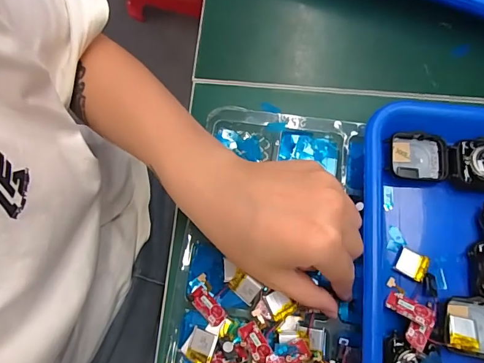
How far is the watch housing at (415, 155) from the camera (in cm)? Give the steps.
Endpoints: (390, 158), (447, 158)
Actual size ≈ 4.2 cm
Apparent size = 447 - 390 = 57 px
Focal length ≈ 380 px
Depth = focal length · actual size / apparent size = 380 · 4.2 / 57 = 28.0 cm
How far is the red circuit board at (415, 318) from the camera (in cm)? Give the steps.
Endpoints: (385, 303), (434, 327)
Actual size ≈ 3.5 cm
Apparent size = √((434 - 385)² + (327 - 303)²) = 55 px
Depth = focal length · actual size / apparent size = 380 · 3.5 / 55 = 24.2 cm
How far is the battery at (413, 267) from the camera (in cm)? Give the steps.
Endpoints: (397, 258), (427, 272)
Actual size ≈ 2.3 cm
Apparent size = √((427 - 397)² + (272 - 258)²) = 33 px
Depth = focal length · actual size / apparent size = 380 · 2.3 / 33 = 26.5 cm
